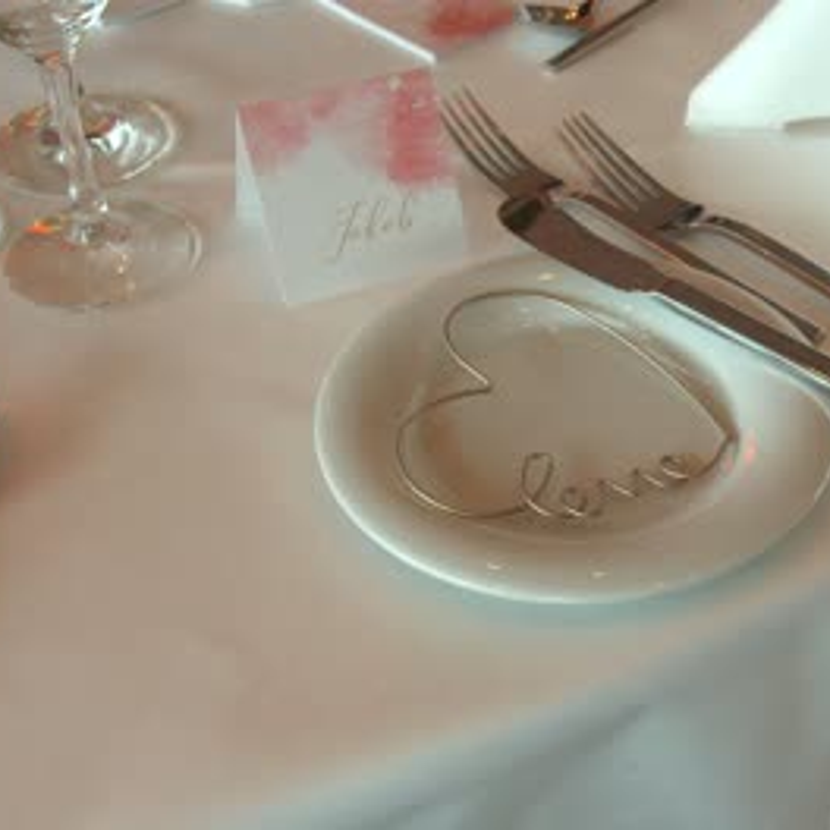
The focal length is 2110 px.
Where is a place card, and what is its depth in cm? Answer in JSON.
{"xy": [350, 187], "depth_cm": 72.1}
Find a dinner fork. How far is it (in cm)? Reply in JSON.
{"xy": [774, 253], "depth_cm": 74.0}
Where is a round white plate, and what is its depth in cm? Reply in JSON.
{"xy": [567, 422], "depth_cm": 67.5}
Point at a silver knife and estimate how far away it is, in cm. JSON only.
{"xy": [680, 297], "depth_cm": 69.4}
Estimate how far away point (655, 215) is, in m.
0.756
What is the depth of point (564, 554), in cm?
61.5
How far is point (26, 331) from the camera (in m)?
0.716
